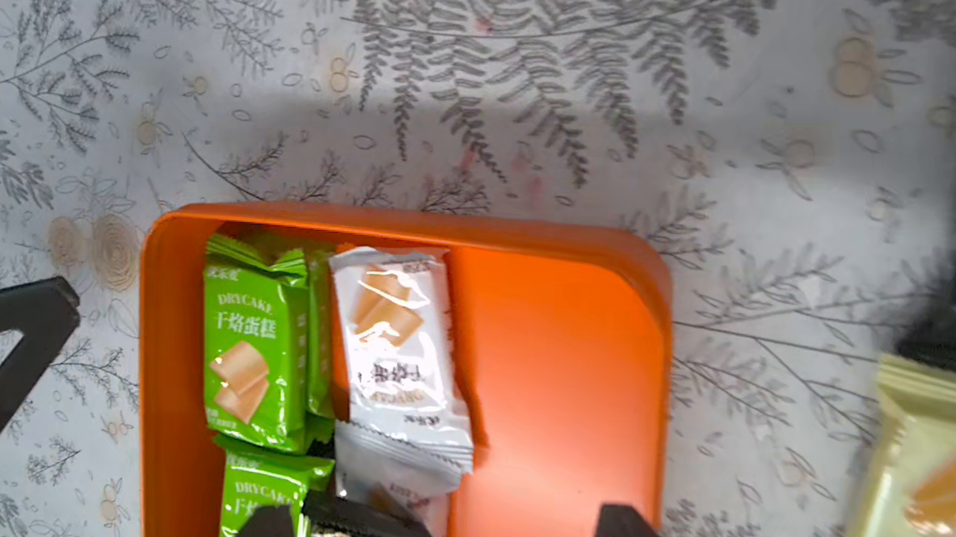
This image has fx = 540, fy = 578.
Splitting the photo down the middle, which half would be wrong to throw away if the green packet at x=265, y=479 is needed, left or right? left
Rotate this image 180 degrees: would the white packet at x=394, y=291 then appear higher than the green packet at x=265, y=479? no
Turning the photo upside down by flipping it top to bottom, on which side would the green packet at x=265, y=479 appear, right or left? left
